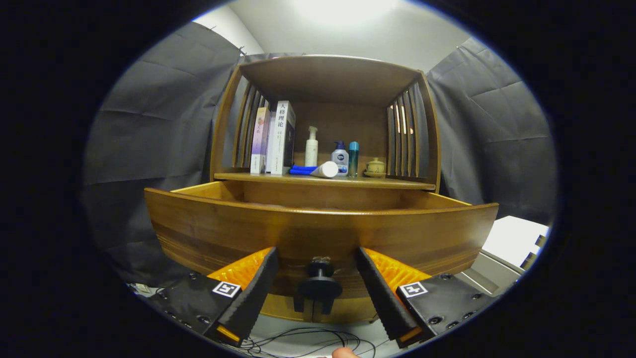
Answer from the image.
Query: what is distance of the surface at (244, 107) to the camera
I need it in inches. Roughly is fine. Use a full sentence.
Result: The camera's distance to the surface at (244, 107) comes out to 16 inches.
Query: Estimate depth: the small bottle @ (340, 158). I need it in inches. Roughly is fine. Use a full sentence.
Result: From the lens, the small bottle @ (340, 158) is about 22 inches away.
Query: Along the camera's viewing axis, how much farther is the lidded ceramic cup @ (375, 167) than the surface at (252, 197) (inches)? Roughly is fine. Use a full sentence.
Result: The offset in depth of the lidded ceramic cup @ (375, 167) relative to the surface at (252, 197) is 6 inches.
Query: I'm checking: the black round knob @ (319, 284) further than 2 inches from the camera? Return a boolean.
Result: true
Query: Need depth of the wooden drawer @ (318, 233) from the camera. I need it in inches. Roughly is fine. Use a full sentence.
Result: Looking through the camera, the wooden drawer @ (318, 233) is about 5 inches away.
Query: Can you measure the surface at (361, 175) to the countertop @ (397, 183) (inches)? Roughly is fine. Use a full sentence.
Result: The Euclidean distance from the surface at (361, 175) to the countertop @ (397, 183) measures 13 inches.
